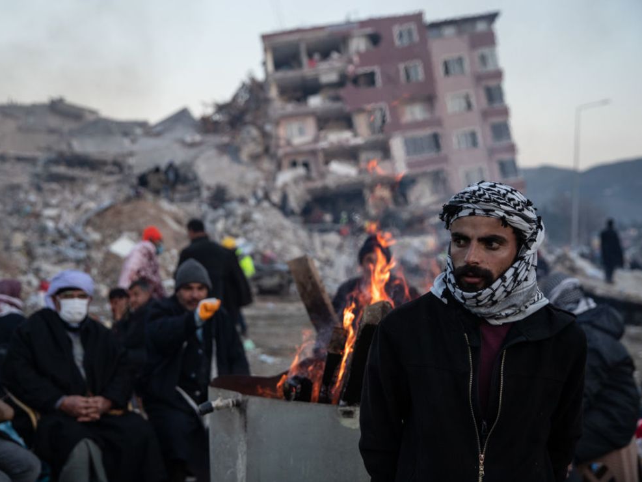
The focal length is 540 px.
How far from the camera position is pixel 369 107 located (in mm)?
37630

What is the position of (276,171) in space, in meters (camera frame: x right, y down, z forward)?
(-2.92, -4.51, 35.32)

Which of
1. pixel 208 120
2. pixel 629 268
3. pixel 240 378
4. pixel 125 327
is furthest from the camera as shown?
pixel 208 120

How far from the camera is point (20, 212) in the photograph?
19.1 metres

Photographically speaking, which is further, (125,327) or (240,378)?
(125,327)

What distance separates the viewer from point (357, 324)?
3.12 meters

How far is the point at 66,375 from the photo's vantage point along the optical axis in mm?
4032

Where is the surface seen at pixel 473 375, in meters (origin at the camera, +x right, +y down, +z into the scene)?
(0.54, 0.47, 1.91)

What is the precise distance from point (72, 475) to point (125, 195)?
18.7m

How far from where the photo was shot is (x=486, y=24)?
42.4 metres

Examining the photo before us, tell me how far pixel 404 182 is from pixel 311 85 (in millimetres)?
9803

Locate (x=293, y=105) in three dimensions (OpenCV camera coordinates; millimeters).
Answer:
(-1916, -9246, 37170)

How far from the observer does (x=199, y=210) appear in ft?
73.9

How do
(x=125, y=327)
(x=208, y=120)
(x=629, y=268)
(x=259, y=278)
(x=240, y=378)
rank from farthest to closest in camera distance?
1. (x=208, y=120)
2. (x=629, y=268)
3. (x=259, y=278)
4. (x=125, y=327)
5. (x=240, y=378)

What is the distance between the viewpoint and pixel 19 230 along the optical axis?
1729cm

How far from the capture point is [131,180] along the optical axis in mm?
26002

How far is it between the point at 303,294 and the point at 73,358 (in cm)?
185

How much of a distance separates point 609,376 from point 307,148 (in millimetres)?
33401

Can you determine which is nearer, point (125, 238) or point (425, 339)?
point (425, 339)

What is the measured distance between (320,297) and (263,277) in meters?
11.1

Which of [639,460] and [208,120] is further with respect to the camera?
[208,120]

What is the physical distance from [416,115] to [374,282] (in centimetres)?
3831

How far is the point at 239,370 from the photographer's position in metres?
4.71
